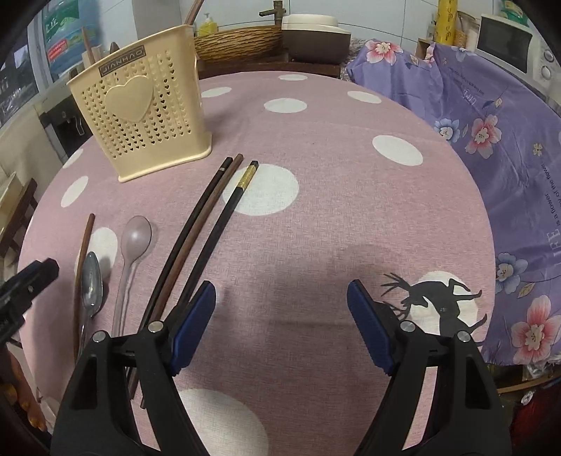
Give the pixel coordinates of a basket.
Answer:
(242,42)

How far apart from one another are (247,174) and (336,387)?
0.188 m

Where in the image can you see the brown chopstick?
[79, 269]

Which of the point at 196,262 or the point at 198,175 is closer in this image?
the point at 196,262

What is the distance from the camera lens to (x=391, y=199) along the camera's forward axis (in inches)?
7.24

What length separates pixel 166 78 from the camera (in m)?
0.144

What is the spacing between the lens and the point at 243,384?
0.332 feet

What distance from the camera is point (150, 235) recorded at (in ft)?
0.515

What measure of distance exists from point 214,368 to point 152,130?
22.6 cm

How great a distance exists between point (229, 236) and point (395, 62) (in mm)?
746

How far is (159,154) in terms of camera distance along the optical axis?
21.1cm

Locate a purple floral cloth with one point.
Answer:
(491, 116)

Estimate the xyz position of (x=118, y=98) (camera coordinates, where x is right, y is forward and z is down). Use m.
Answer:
(-0.160, 0.138, -0.126)

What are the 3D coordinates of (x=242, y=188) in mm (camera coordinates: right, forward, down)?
(-35, 190, -34)

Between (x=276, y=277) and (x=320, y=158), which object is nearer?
(x=276, y=277)

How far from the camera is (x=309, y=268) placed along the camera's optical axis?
0.147 meters

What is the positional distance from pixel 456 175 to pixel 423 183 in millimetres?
77

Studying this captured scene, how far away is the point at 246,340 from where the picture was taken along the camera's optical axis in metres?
0.118

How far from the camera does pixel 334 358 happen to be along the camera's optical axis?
0.109 meters

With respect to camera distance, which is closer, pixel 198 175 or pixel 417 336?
pixel 417 336
